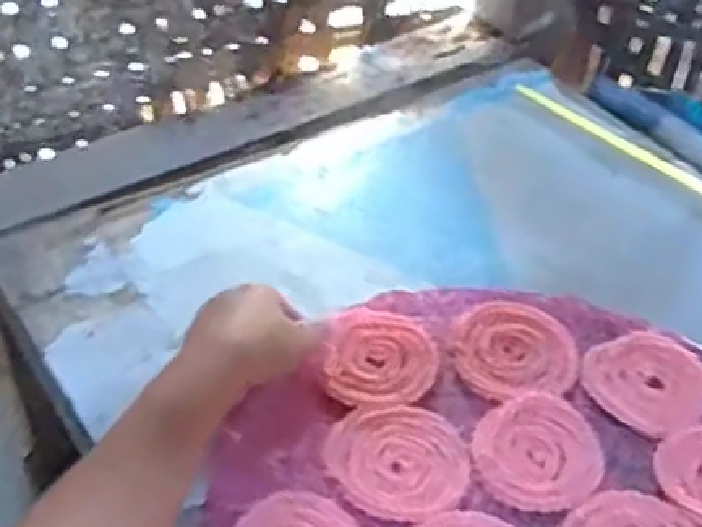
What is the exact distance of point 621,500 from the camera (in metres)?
0.550

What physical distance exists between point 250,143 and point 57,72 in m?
0.203

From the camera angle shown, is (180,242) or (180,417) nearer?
(180,417)

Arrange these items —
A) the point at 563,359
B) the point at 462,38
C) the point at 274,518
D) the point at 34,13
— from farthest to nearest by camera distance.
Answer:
the point at 462,38 > the point at 34,13 > the point at 563,359 > the point at 274,518

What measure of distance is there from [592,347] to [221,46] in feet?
1.801

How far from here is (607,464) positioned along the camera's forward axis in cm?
56.8

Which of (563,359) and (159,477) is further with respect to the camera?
(563,359)

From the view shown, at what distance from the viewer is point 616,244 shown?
731mm

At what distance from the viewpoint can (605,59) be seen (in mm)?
1121

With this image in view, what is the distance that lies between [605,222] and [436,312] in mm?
180

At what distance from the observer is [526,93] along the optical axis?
0.854 metres

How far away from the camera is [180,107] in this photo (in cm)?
100.5

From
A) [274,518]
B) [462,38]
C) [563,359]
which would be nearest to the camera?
[274,518]

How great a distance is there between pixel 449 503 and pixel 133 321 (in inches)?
9.64

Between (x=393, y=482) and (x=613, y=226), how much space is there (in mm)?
309

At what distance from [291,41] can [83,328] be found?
1.684ft

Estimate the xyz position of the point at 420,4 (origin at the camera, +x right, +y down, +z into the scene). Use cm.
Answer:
(8.3, -31.1, 114.3)

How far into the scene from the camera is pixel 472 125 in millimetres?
830

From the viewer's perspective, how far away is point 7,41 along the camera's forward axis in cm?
90.1

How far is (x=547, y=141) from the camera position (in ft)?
2.676

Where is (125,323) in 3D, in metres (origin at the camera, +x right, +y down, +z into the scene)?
(-0.151, 0.040, 0.638)

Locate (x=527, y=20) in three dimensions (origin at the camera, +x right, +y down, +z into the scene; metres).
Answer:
(0.202, -0.278, 1.094)

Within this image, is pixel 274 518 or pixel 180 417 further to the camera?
pixel 274 518
